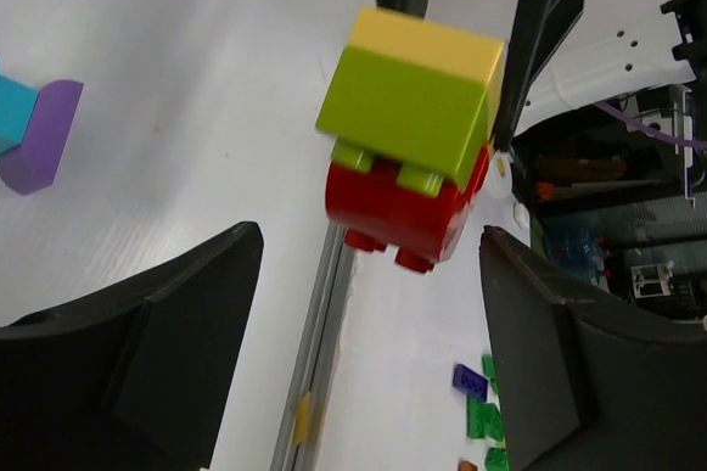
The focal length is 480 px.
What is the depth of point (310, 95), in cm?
50.7
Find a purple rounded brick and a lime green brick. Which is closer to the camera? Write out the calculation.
Purple rounded brick: at (27, 167), depth: about 24.2 cm
Lime green brick: at (422, 117), depth: about 9.7 cm
Compare the depths: 9.7 < 24.2
Closer: lime green brick
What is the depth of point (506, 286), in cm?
11.5
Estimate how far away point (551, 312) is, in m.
0.083
